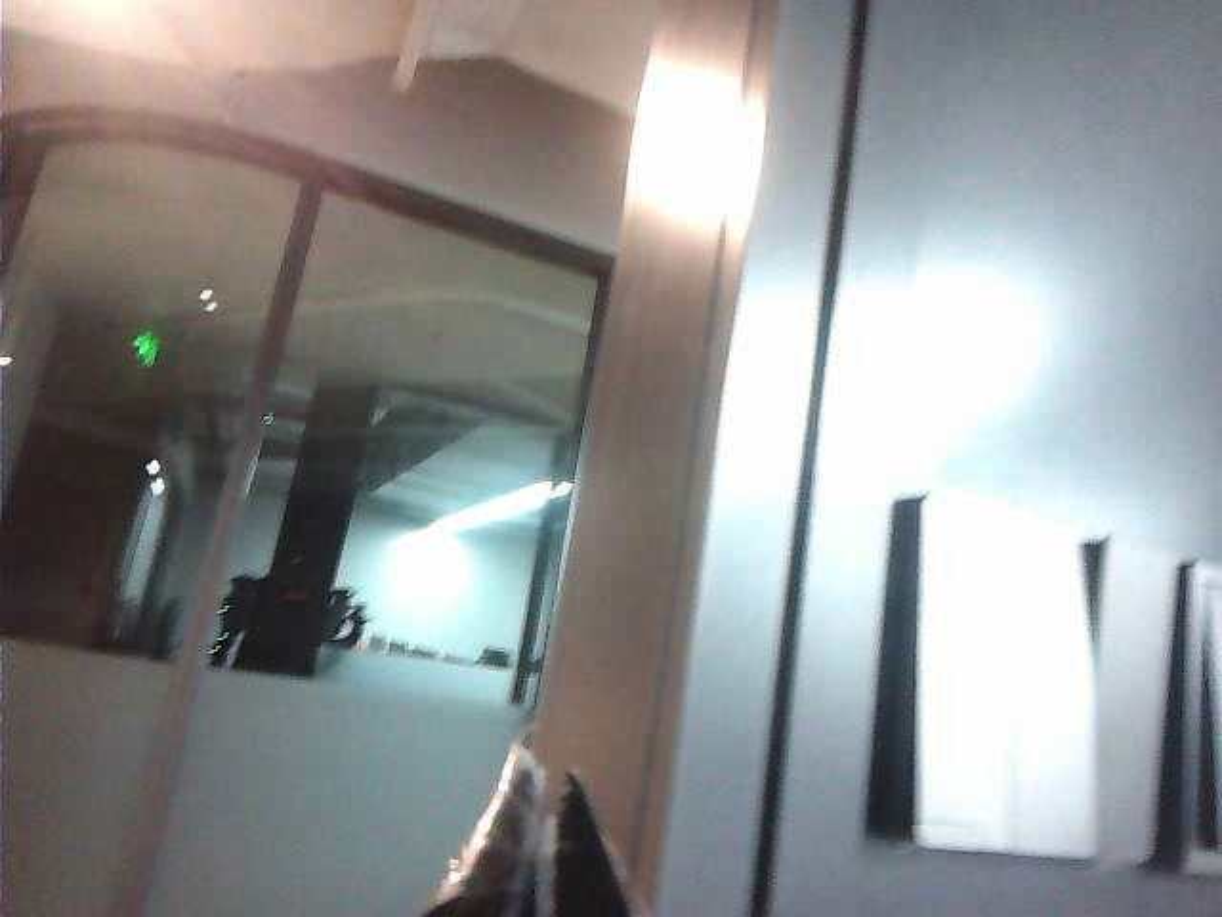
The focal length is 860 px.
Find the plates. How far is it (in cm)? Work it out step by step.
Location: (1005, 669)
Edges: (1006, 505), (1006, 853)
Size in pixels = 853 - 505 = 348 px
True size ≈ 8.8 cm
Distance from the camera = focal length * true size / size in pixels = 860 * 8.8 / 348 = 21.7 cm
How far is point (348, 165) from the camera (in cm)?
238.9
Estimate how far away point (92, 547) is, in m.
2.260
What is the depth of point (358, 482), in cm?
248.3
